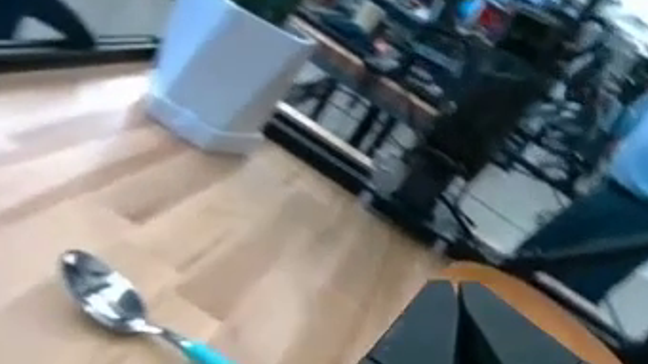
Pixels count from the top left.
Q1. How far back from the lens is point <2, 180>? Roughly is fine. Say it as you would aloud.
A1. Forty-three centimetres

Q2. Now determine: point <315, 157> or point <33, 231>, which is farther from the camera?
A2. Point <315, 157>

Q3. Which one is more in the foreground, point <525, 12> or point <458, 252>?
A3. Point <525, 12>

